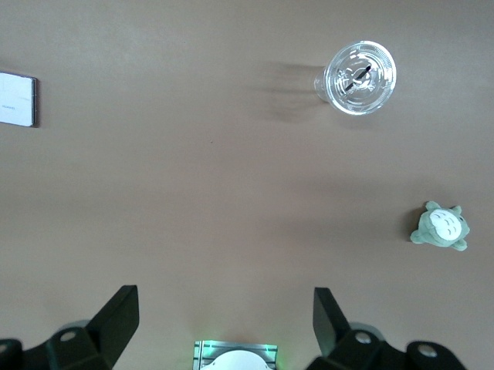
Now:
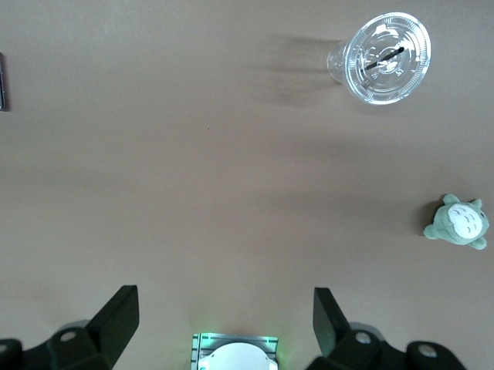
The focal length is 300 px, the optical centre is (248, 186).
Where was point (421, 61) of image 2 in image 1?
[388, 79]
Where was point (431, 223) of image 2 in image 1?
[417, 228]
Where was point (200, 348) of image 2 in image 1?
[201, 357]
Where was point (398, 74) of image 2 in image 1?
[371, 90]
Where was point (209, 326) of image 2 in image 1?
[210, 333]
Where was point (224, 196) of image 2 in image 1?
[225, 203]
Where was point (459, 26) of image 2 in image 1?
[425, 55]
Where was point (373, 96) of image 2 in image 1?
[352, 108]
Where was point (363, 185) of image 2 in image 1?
[352, 193]
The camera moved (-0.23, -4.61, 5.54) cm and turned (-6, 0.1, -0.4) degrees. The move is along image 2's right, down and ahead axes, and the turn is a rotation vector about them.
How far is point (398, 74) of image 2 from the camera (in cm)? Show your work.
Same point in image 1: (371, 90)
Lens distortion: small
Corrected for the turn = (371, 90) rotated by (6, -0.1, 0.4) degrees = (376, 55)
Shift in x = 376 − 398 = -22 px
Pixels from centre = 376 − 248 = 128 px
Depth = (focal length × move right − pixels from centre × move ahead) ÷ shift = (300 × (-0.23) − 128 × 5.54) ÷ (-22) = (-69 − 709.12) ÷ (-22) = -778.12 ÷ (-22) = 35.4 cm
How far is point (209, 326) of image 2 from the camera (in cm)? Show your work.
Same point in image 1: (210, 333)
Lens distortion: small
Corrected for the turn = (210, 333) rotated by (6, -0.1, 0.4) degrees = (210, 296)
Shift in y = 296 − 326 = -30 px
Pixels from centre = 296 − 186 = 110 px
Depth = (focal length × move down − pixels from centre × move ahead) ÷ shift = (300 × (-4.61) − 110 × 5.54) ÷ (-30) = (-1383 − 609.4) ÷ (-30) = -1992.4 ÷ (-30) = 66.4 cm
